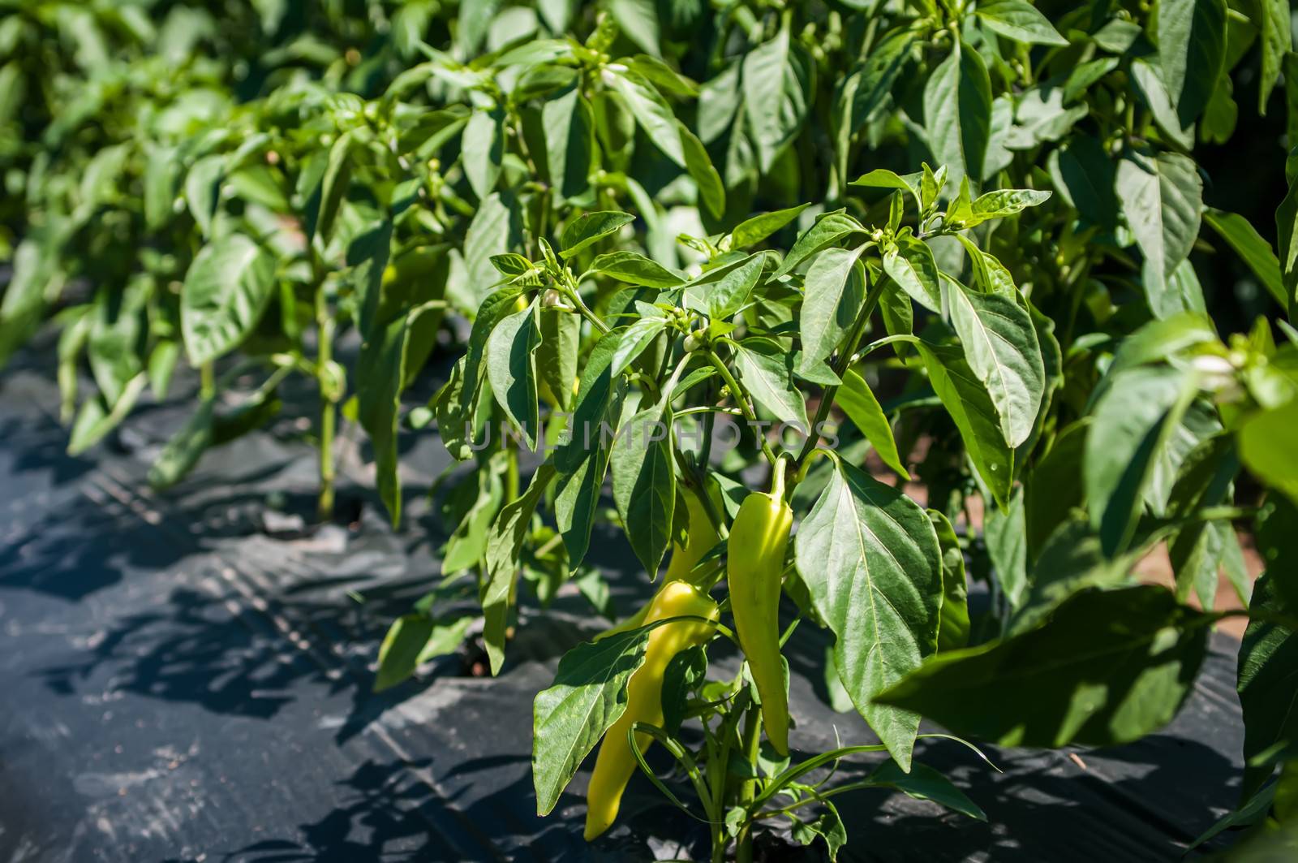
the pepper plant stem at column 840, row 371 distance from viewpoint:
71.7 centimeters
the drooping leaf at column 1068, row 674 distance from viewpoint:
57.7 centimeters
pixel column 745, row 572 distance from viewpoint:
68.0 centimeters
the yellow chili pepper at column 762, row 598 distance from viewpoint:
68.3 centimeters
